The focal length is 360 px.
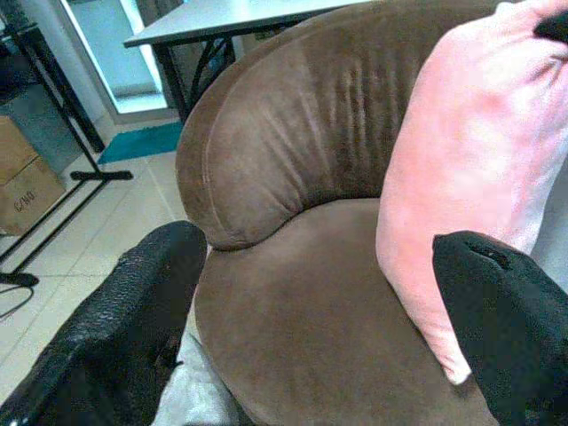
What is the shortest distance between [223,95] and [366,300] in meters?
0.456

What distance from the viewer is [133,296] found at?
64 millimetres

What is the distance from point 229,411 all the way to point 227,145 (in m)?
0.447

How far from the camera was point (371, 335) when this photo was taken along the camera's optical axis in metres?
0.534

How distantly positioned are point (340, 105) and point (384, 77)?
0.098 m

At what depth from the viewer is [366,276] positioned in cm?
61.7

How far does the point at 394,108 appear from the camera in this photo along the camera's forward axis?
707 millimetres

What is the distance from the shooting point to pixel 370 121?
72.6 centimetres

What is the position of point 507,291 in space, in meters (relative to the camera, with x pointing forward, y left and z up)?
(0.071, -0.043, -0.015)

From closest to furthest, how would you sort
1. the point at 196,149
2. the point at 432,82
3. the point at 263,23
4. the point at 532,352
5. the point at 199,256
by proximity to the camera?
1. the point at 532,352
2. the point at 199,256
3. the point at 432,82
4. the point at 196,149
5. the point at 263,23

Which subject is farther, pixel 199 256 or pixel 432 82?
pixel 432 82

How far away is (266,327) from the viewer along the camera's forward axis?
584 mm

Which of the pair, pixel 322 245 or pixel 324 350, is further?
pixel 322 245

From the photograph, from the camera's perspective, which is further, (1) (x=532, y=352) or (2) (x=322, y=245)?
(2) (x=322, y=245)

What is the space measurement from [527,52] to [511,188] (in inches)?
4.90

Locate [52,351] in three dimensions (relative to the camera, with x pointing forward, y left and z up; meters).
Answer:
(0.058, 0.038, -0.022)

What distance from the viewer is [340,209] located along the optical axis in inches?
31.61

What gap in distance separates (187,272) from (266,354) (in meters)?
0.517

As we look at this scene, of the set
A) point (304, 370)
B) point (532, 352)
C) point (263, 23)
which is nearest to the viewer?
point (532, 352)

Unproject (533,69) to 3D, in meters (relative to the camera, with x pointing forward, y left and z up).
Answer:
(0.322, -0.217, 0.127)

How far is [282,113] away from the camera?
71.7 cm

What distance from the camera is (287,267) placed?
26.49 inches

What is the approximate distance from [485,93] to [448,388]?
1.193ft
